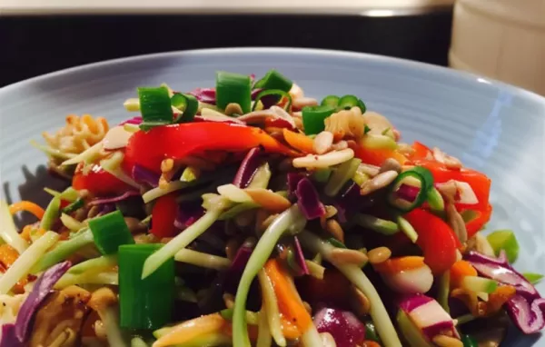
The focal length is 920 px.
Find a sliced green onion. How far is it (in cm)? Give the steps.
Position in the image: (144, 291)
Edge pixels: (139, 244), (149, 328)
Size in the image = √((149 - 139)² + (328 - 244)²) = 85 px
Real size ≈ 2.1 cm
Depth = focal length × real size / size in the image = 920 × 2.1 / 85 = 22.7 cm
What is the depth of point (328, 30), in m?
0.397
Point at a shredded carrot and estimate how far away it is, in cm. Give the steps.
Position in the image: (288, 296)
Edge pixels: (269, 261), (305, 331)
Size in the image = √((305 - 269)² + (331 - 261)²) = 79 px
Real size ≈ 1.9 cm
Depth = focal length × real size / size in the image = 920 × 1.9 / 79 = 22.1 cm
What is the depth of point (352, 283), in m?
0.232
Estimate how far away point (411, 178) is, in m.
0.243
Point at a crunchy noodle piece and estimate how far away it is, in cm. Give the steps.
Position in the image: (77, 133)
Edge pixels: (47, 143), (107, 123)
Size in the image = √((107 - 47)² + (143 - 123)²) = 63 px
Real size ≈ 2.0 cm
Depth = focal length × real size / size in the image = 920 × 2.0 / 63 = 29.2 cm
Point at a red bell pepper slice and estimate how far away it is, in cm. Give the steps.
Position in the image: (195, 142)
Edge pixels: (126, 147), (297, 153)
Size in the image = √((297 - 126)² + (153 - 147)²) = 171 px
Real size ≈ 4.5 cm
Depth = focal length × real size / size in the image = 920 × 4.5 / 171 = 24.2 cm
